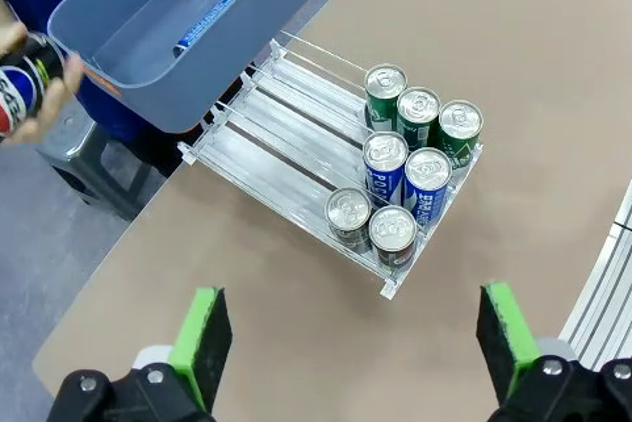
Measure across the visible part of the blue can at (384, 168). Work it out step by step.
Real span ≈ 4.4 cm
Endpoints: (365, 171), (403, 166)
Apparent span = √((403 − 365)² + (171 − 166)²) = 38 px
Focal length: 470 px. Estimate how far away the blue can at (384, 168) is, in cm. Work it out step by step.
Depth = focal length × real span / apparent span = 470 × 4.4 / 38 = 54.4 cm
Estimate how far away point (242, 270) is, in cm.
62.4
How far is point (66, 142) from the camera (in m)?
1.300
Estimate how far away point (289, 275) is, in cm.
61.6
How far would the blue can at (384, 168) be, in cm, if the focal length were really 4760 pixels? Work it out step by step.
Depth = focal length × real span / apparent span = 4760 × 4.4 / 38 = 551.2 cm
